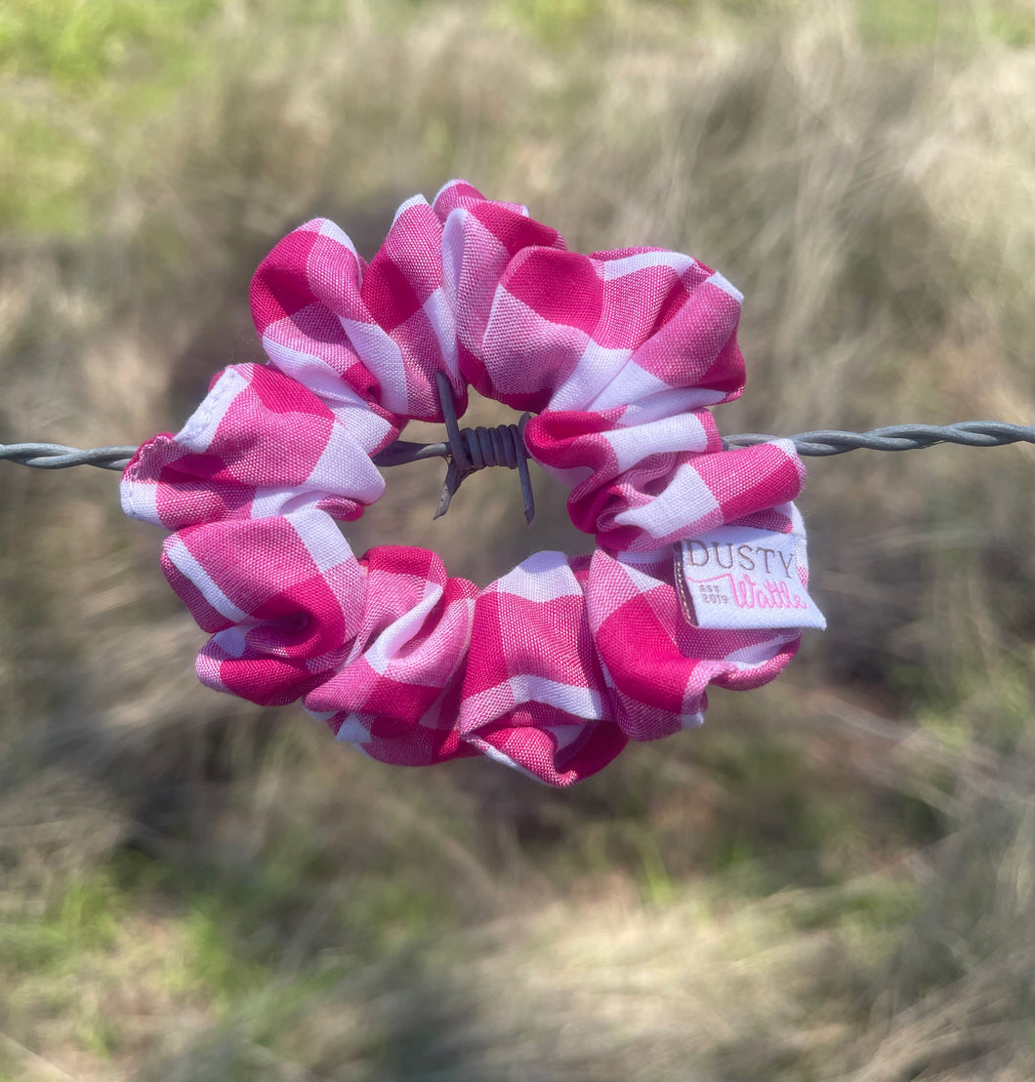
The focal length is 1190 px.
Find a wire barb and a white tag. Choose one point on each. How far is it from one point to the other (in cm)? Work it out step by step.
Wire barb: pixel (481, 452), depth ≈ 20.1 cm
White tag: pixel (745, 580), depth ≈ 19.2 cm
Gap in the image plane ≈ 4.8 cm
Depth gap = 20.1 - 19.2 = 0.9 cm
Straight-line distance = sqrt(gap in the image plane^2 + depth gap^2) = sqrt(4.8^2 + 0.9^2) = 4.9 cm
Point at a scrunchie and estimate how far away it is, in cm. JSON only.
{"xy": [403, 603], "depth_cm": 20.1}
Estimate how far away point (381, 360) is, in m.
0.20
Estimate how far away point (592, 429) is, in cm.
19.1
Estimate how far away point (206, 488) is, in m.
0.19
